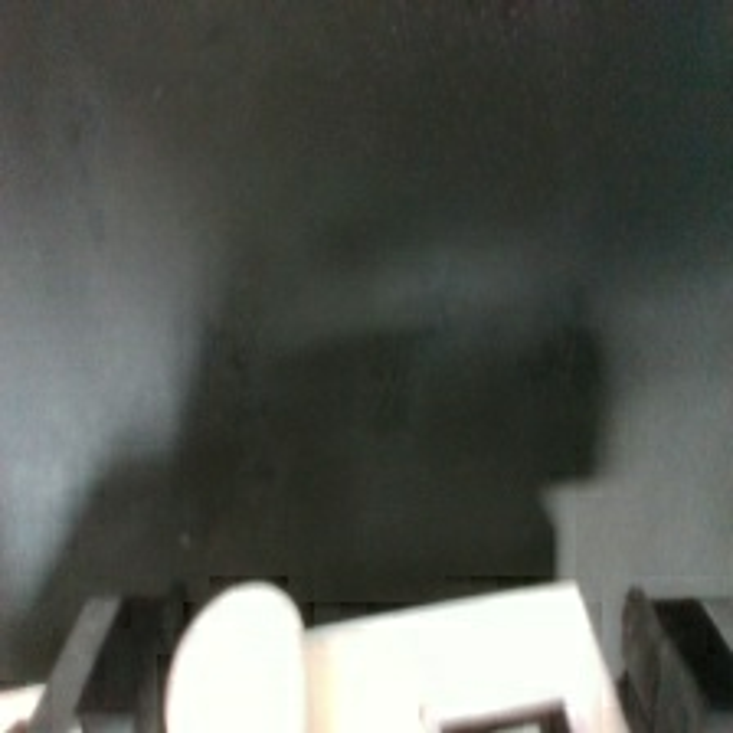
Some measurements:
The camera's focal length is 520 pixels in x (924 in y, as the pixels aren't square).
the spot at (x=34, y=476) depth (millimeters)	93
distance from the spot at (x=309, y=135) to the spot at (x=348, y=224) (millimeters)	10
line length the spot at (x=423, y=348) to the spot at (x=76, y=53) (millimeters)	60
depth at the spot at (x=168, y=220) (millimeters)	84
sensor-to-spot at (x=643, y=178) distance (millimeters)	86
